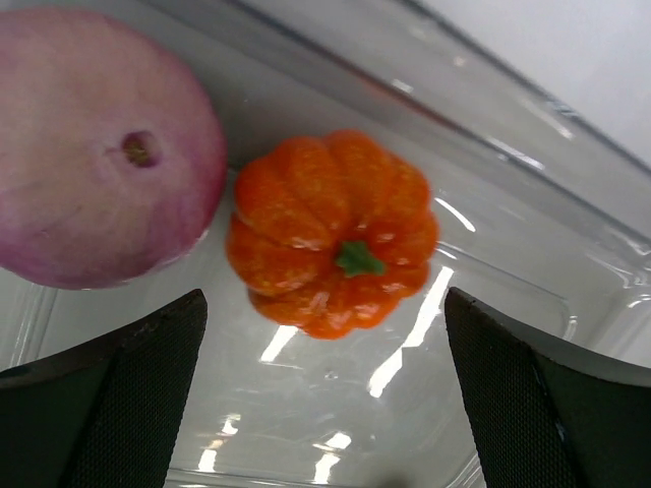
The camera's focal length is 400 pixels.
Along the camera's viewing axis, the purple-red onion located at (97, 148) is 10.5 centimetres out.
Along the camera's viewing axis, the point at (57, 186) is 10.0 centimetres out.
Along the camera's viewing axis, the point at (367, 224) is 13.8 centimetres out.
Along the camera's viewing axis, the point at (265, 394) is 21.8 centimetres out.
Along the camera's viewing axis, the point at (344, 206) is 13.2 centimetres out.
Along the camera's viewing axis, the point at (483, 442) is 11.0 centimetres out.
